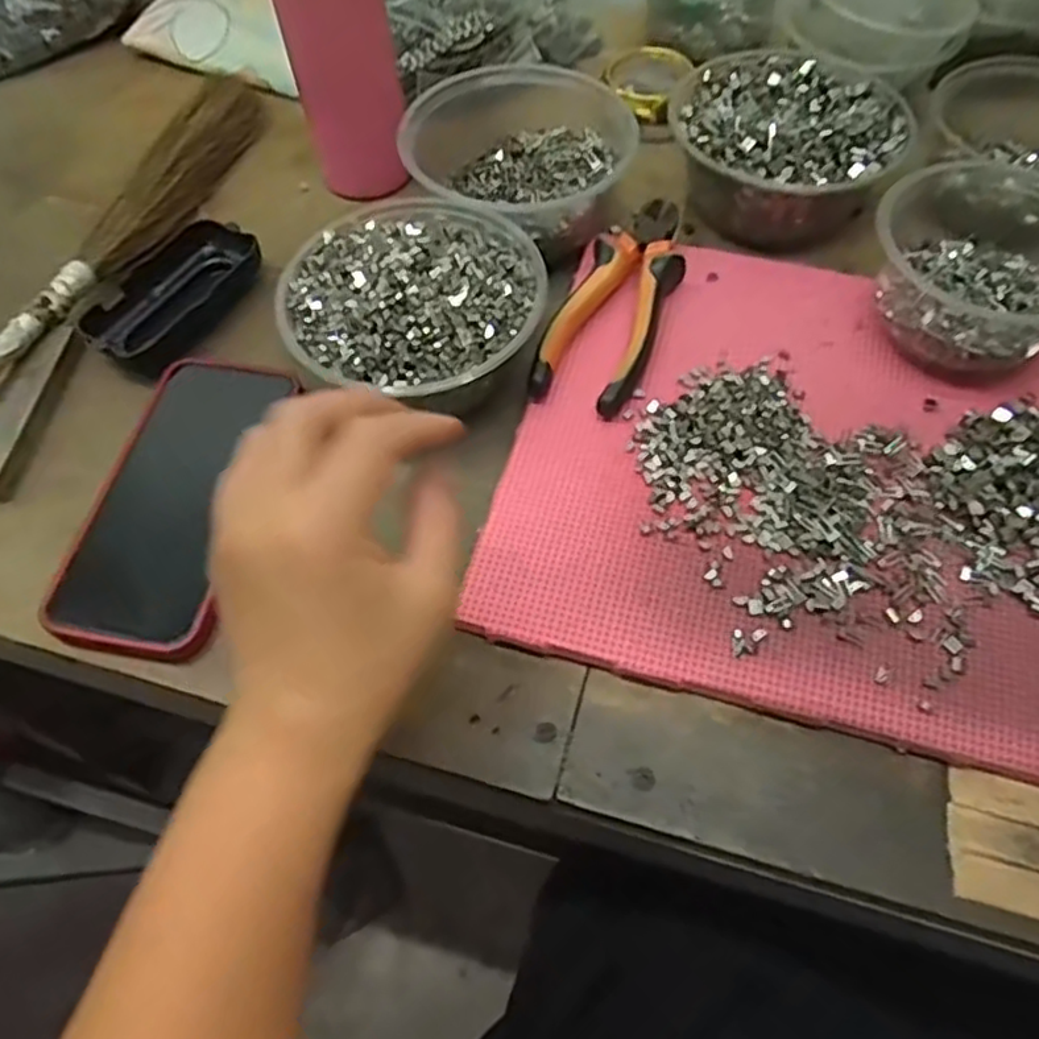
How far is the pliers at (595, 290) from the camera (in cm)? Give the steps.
Edges: (679, 212), (596, 411)
Actual span across the line of sight ~ 11.9 cm
Span in the image = sqrt((679 - 596)**2 + (411 - 212)**2) = 216 px
Focal length ~ 810 px
Distance from the camera = focal length * actual span / span in the image = 810 * 11.9 / 216 = 44.6 cm
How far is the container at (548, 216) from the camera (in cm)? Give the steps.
Edges: (414, 99), (609, 217)
Actual span across the line of sight ~ 14.0 cm
Span in the image = sqrt((609 - 414)**2 + (217 - 99)**2) = 228 px
Distance from the camera = focal length * actual span / span in the image = 810 * 14.0 / 228 = 49.7 cm
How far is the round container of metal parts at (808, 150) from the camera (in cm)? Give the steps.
Edges: (670, 127), (917, 127)
Actual span across the line of sight ~ 15.2 cm
Span in the image = 917 - 670 = 247 px
Distance from the camera = focal length * actual span / span in the image = 810 * 15.2 / 247 = 49.8 cm
